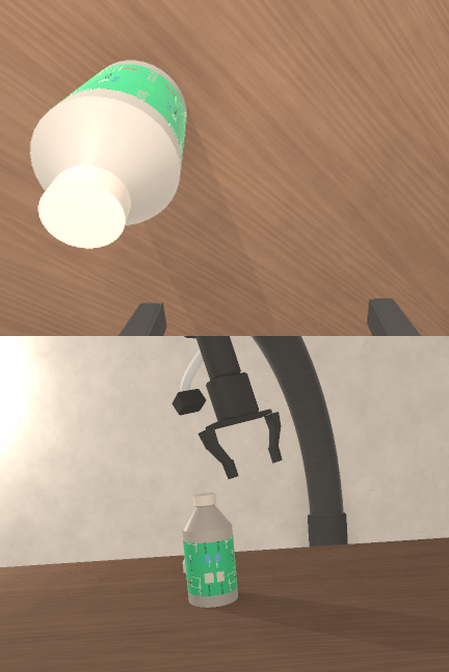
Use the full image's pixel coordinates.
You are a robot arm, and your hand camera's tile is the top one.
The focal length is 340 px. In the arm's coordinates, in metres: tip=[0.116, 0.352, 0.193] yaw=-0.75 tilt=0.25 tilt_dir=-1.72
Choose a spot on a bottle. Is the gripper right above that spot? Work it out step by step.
Bottle: pixel (109, 153)
Where the gripper would land: (232, 151)
Gap right in the image ≈ -0.056 m
Gap up in the image ≈ 0.052 m
Image right, in the arm's axes = (cos(yaw), sin(yaw)) = (cos(-0.75), sin(-0.75)) = (0.732, -0.682)
Image up, in the arm's axes = (-sin(yaw), cos(yaw)) = (0.682, 0.732)
Move = gap right × image right + gap up × image up = -0.056 × (0.732, -0.682) + 0.052 × (0.682, 0.732) = (-0.006, 0.076) m
Goal = tip + move = (0.116, 0.352) + (-0.006, 0.076) = (0.110, 0.428) m
Length of the move = √((-0.006)² + 0.076²) = 0.076 m
Lined up (within 0.02 m)? 0.076 ≥ 0.02, so no
